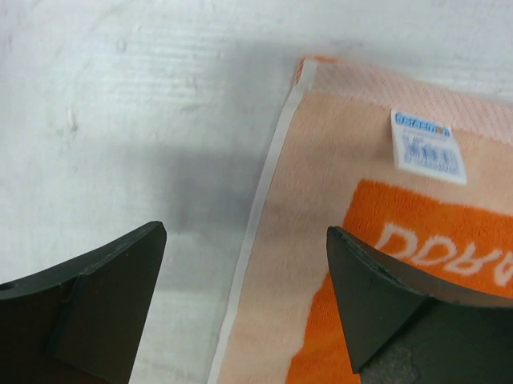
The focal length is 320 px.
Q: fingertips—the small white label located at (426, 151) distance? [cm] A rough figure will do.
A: Distance is 10 centimeters.
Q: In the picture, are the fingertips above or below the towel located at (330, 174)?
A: In the picture, the fingertips are below the towel located at (330, 174).
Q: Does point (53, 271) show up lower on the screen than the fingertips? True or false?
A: True.
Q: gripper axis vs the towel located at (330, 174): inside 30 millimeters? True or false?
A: False.
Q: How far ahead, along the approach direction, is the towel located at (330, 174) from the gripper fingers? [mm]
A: Roughly 38 millimeters.
